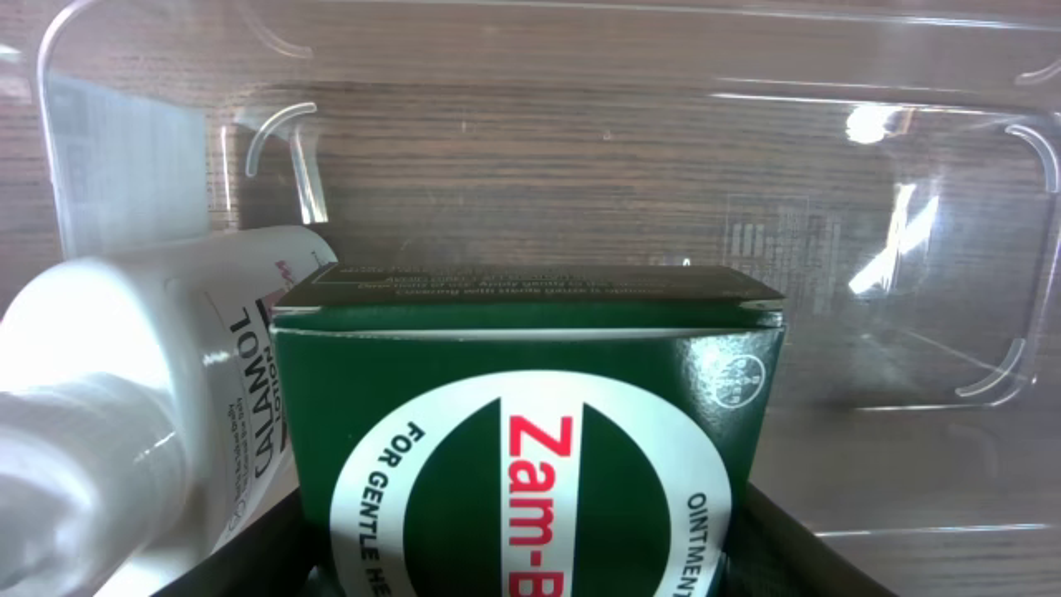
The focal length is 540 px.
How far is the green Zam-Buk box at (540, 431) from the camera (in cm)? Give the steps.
Physical span ~ 5.8 cm
Opposite edges: (291, 429), (759, 433)
Span in pixels = sqrt((759 - 291)**2 + (433 - 429)**2) = 468 px
Distance = focal length * physical span / span in pixels = 540 * 5.8 / 468 = 6.7 cm
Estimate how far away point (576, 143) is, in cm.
17.9
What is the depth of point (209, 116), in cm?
16.9
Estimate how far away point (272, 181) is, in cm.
17.4
